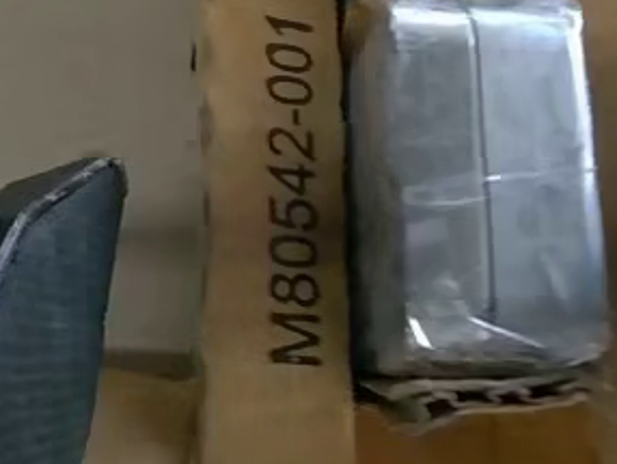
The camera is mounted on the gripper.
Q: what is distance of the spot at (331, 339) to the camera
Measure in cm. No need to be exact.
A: 10 cm
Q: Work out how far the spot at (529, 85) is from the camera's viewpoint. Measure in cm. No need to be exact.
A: 10 cm
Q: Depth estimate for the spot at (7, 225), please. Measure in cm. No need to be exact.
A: 7 cm
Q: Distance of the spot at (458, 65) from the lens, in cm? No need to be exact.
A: 10 cm
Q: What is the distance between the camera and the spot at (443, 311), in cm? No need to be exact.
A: 9 cm
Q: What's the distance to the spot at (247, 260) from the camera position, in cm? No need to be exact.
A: 10 cm
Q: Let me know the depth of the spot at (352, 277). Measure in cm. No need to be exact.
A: 10 cm
